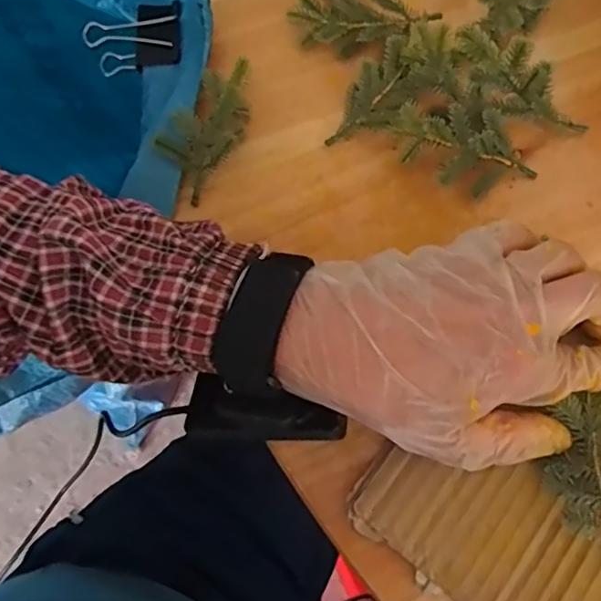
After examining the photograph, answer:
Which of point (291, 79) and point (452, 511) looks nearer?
point (452, 511)

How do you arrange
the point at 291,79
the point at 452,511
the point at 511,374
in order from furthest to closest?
the point at 291,79, the point at 452,511, the point at 511,374

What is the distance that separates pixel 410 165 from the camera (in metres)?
0.326

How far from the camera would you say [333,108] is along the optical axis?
13.59 inches

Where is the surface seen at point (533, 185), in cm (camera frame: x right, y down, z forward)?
(13.6, -6.7, 31.5)

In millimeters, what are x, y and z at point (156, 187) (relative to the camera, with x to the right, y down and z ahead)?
(-79, -66, 339)

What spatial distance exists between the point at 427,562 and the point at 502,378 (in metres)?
0.095

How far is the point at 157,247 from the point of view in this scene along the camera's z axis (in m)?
0.250

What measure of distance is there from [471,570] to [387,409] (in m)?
0.093

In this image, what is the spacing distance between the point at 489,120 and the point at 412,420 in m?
0.176

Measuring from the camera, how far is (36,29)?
62.8 centimetres

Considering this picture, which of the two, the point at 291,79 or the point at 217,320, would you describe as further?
the point at 291,79

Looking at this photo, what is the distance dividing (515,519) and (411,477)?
0.050 meters

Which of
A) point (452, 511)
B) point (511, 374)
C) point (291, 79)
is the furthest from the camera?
point (291, 79)

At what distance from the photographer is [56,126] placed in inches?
31.77

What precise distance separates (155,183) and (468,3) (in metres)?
0.236

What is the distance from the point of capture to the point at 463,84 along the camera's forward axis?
0.308m

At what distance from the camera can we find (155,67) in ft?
1.224

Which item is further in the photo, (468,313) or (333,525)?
(333,525)

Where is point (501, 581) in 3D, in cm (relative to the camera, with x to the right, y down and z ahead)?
(9.0, 12.2, 25.9)

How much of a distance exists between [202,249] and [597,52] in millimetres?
279

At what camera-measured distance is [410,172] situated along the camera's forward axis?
326 millimetres

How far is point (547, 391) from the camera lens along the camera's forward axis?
0.241 metres
